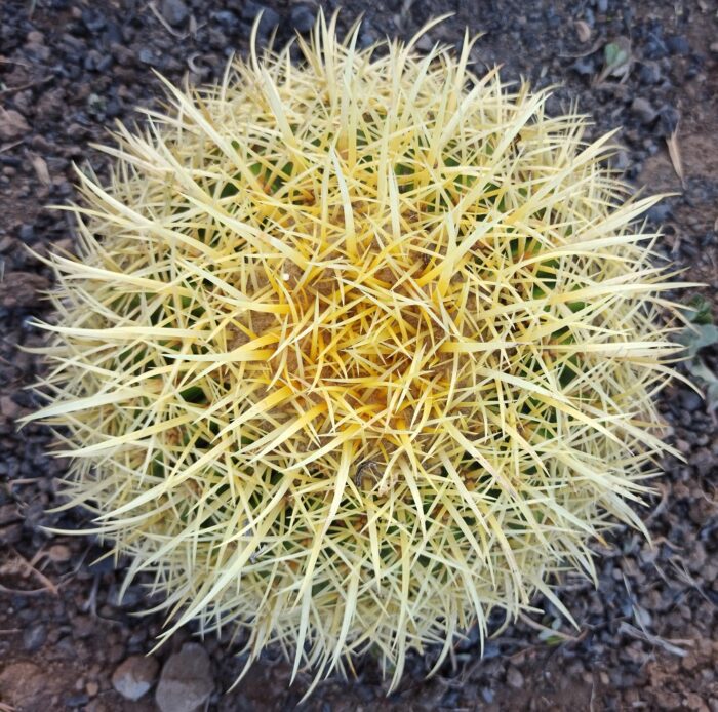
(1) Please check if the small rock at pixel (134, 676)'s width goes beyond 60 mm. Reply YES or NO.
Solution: NO
